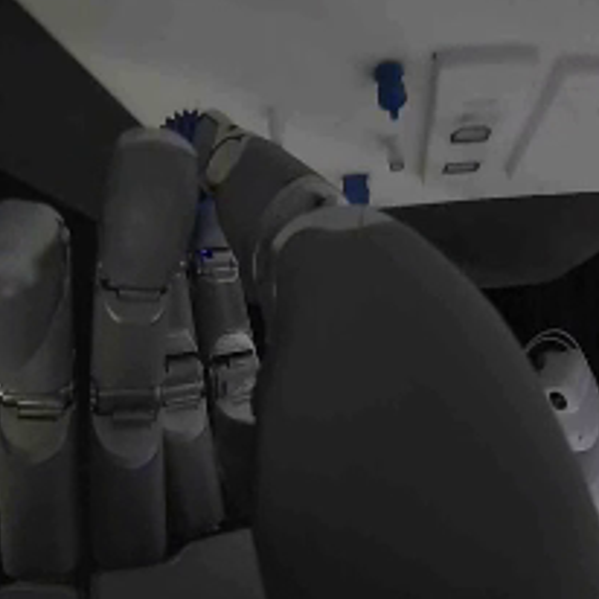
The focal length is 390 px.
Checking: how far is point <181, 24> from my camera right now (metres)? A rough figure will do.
0.14 m
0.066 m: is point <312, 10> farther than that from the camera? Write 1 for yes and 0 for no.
1
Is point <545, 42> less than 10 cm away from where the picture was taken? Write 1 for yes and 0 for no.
0
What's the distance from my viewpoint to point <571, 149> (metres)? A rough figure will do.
0.22 m
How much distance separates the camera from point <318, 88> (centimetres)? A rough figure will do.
19 cm
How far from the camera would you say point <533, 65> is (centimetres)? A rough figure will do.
15 cm
